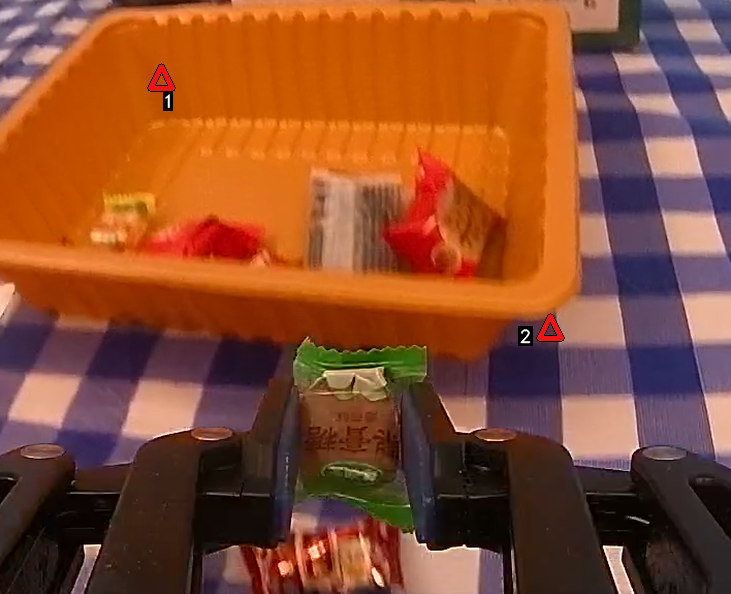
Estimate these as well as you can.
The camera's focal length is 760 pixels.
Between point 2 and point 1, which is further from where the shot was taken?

point 1

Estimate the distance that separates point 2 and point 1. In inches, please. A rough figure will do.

Roughly 11 inches in a straight line.

